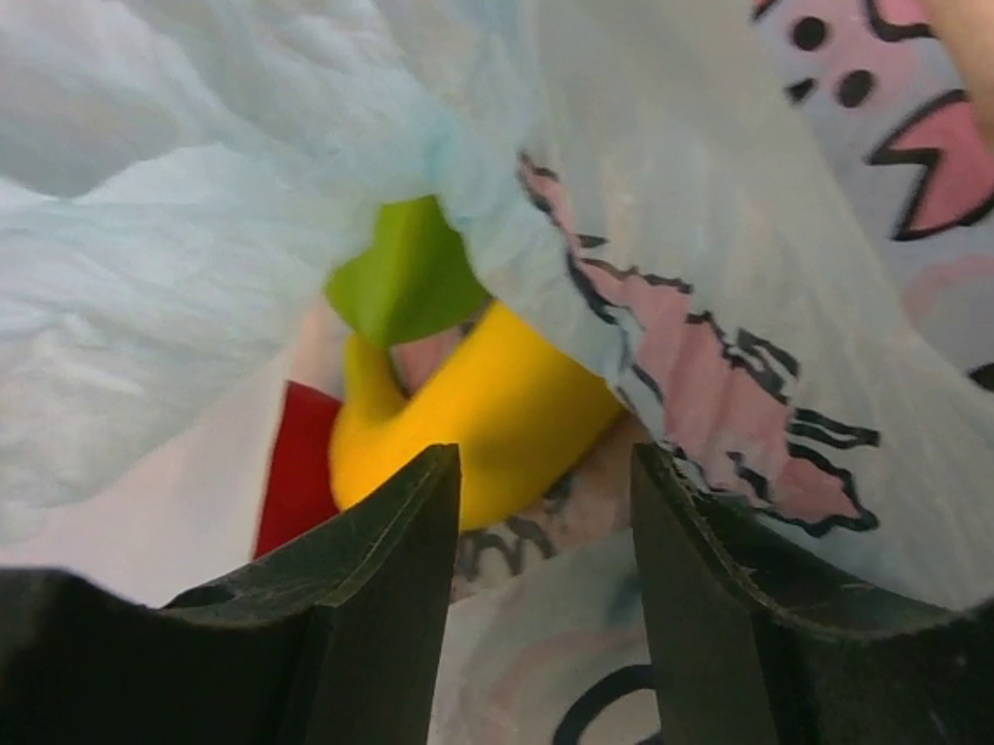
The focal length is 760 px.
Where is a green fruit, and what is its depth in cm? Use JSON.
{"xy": [398, 274], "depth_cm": 17.8}
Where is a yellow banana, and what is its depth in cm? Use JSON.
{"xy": [494, 405], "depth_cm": 15.8}
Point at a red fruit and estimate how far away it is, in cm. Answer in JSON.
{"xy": [299, 466], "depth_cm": 22.0}
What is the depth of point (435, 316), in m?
0.190
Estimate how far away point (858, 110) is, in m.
0.116
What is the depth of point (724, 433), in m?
0.129
